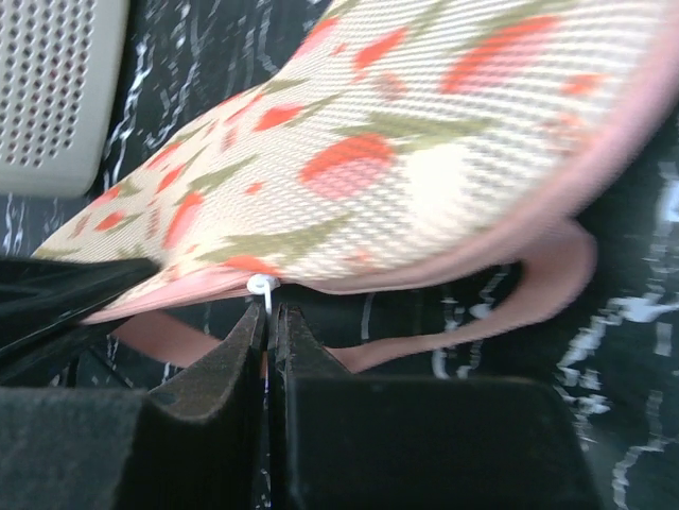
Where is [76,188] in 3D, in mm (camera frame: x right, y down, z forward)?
(-240, -61, 398)

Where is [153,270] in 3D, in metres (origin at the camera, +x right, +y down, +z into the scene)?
(-0.070, 0.006, 0.168)

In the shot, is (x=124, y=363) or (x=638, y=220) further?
(x=124, y=363)

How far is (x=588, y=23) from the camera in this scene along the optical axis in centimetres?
11.8

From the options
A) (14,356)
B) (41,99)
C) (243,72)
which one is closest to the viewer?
(14,356)

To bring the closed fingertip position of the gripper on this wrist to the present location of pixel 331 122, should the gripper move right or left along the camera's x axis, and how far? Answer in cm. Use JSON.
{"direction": "right", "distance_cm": 1.9}

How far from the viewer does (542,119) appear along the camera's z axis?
0.112 meters

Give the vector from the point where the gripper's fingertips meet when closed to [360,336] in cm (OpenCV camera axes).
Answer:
(3.3, 2.4, 9.5)

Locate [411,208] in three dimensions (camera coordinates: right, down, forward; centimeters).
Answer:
(1.8, -1.2, 12.0)

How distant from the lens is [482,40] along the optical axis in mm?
135

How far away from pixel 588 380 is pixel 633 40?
4.87 inches

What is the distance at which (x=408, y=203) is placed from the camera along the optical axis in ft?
0.397

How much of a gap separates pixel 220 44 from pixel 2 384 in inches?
10.18

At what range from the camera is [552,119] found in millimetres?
111

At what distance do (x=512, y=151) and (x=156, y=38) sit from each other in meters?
0.344

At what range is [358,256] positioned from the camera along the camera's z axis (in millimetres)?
125

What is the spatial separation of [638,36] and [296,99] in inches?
4.38

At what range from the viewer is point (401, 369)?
8.95 inches

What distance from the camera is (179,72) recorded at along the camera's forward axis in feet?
1.114

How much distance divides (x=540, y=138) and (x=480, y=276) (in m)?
0.105

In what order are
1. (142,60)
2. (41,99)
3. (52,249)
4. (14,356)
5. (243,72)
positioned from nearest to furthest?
(14,356) → (52,249) → (243,72) → (41,99) → (142,60)

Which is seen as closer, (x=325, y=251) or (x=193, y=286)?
(x=325, y=251)

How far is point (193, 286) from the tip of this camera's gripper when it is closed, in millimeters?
28

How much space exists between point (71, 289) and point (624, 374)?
0.201 metres

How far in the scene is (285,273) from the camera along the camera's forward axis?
134 mm

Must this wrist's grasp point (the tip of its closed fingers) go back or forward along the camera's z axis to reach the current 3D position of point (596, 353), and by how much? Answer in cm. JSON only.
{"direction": "forward", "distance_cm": 3.4}
